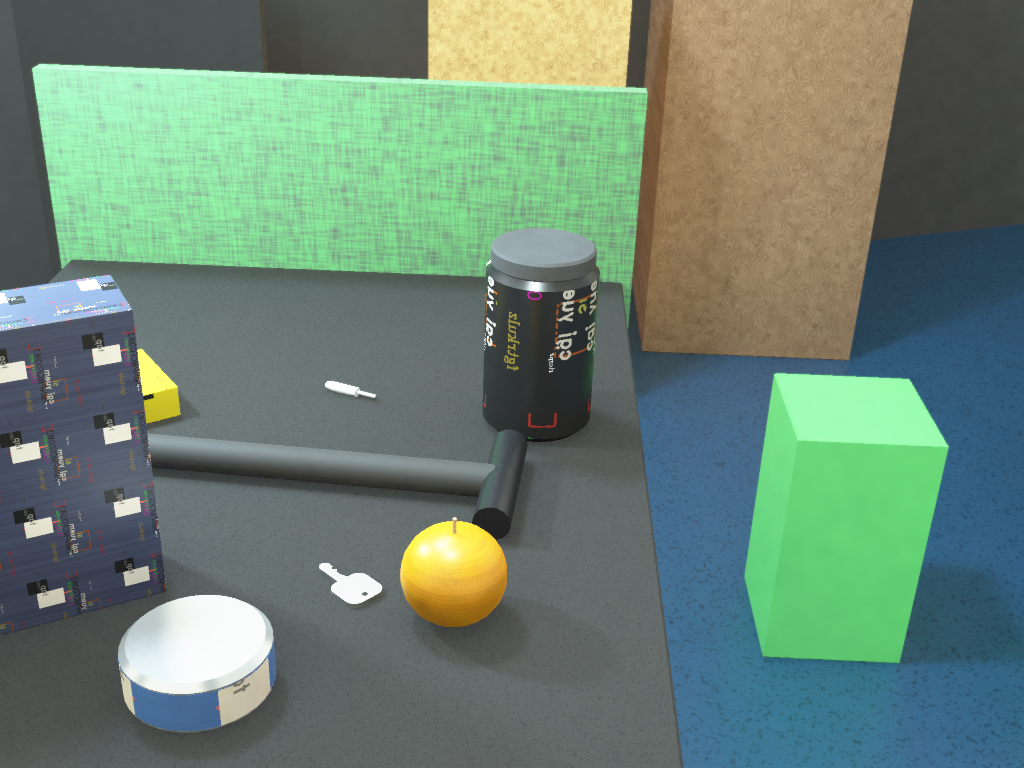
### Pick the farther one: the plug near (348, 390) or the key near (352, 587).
The plug.

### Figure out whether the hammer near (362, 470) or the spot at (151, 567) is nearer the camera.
The spot at (151, 567).

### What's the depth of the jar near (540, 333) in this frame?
35.6 inches.

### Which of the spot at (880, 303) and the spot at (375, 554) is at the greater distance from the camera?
The spot at (880, 303).

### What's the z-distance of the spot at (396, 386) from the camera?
40.6 inches.

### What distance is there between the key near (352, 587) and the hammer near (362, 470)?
4.7 inches.

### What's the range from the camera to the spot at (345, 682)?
27.4 inches.

